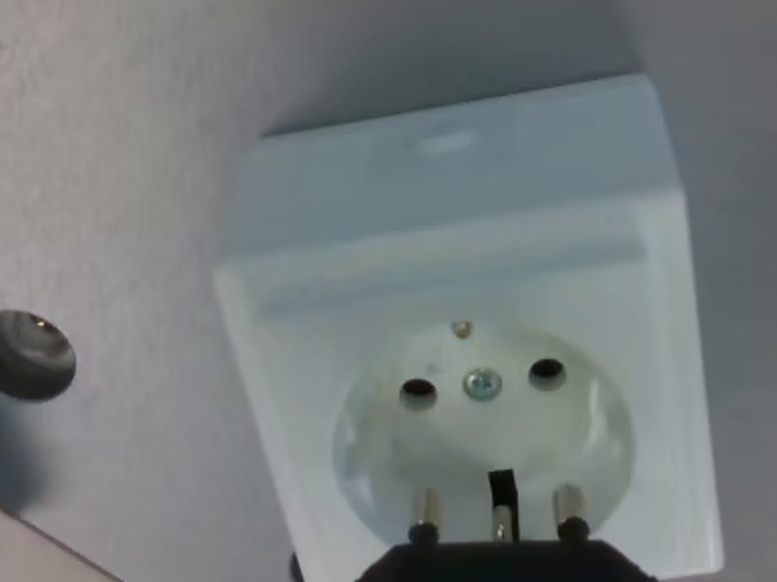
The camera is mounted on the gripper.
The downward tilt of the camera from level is 63°.
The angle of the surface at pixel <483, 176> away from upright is 1°.
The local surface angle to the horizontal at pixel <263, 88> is 0°.
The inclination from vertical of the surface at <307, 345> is 87°.
